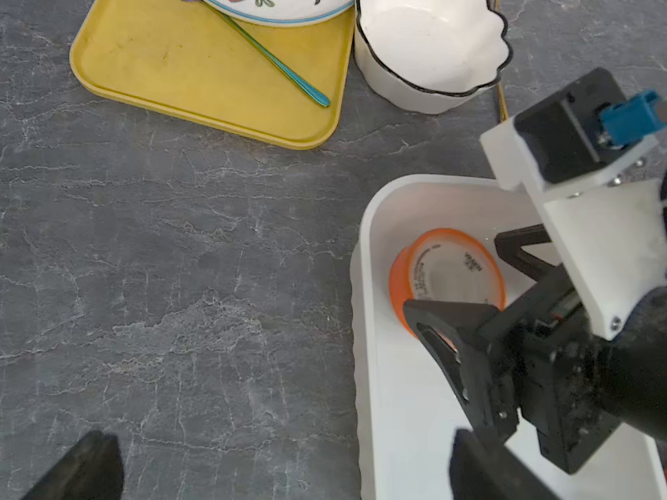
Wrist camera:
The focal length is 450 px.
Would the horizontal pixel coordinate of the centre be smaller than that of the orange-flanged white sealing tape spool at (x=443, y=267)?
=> yes
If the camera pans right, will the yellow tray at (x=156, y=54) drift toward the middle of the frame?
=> no
